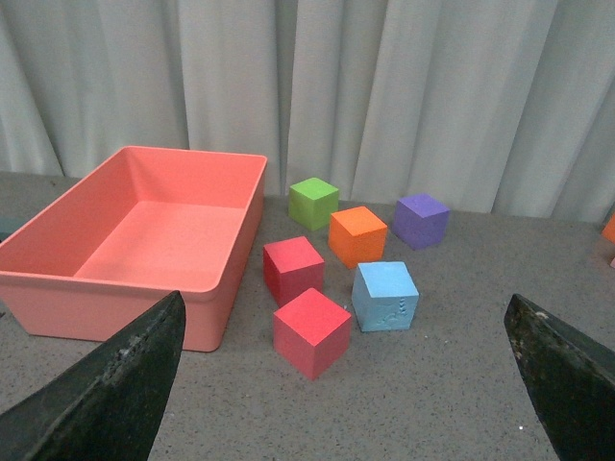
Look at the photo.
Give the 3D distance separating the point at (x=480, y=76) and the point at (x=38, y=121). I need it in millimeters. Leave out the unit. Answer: 782
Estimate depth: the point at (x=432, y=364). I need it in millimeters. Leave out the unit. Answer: 429
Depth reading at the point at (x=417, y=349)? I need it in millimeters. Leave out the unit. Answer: 446
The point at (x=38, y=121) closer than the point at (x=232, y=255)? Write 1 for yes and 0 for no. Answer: 0
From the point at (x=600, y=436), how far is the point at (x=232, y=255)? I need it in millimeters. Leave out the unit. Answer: 374
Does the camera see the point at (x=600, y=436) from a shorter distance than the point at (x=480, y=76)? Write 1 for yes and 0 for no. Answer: 1
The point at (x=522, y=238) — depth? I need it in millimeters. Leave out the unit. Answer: 662
